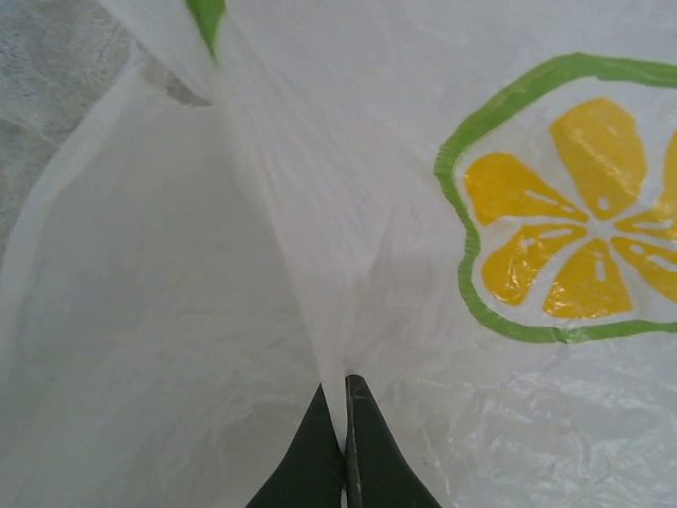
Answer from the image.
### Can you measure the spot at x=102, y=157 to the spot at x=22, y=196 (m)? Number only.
0.032

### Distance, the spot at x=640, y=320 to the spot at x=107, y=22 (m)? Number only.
0.260

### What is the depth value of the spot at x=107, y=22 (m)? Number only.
0.168

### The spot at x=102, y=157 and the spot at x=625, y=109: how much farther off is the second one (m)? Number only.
0.049

